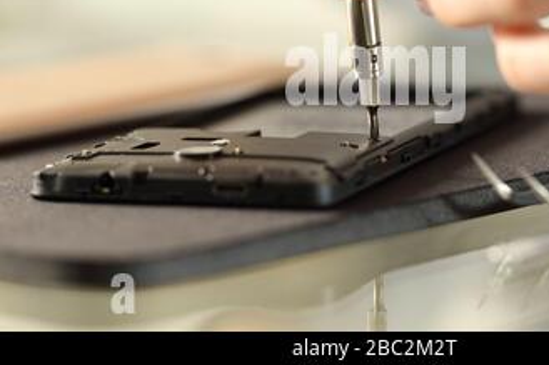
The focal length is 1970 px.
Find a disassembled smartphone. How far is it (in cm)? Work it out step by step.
Location: (256, 162)
Endpoints: (35, 185), (513, 112)
Apparent size = sqrt((513 - 35)**2 + (185 - 112)**2) = 484 px
Physical size ~ 11.0 cm
Distance = focal length * physical size / apparent size = 1970 * 11.0 / 484 = 44.8 cm
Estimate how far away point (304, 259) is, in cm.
42.7
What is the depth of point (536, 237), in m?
0.442
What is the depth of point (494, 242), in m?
0.442
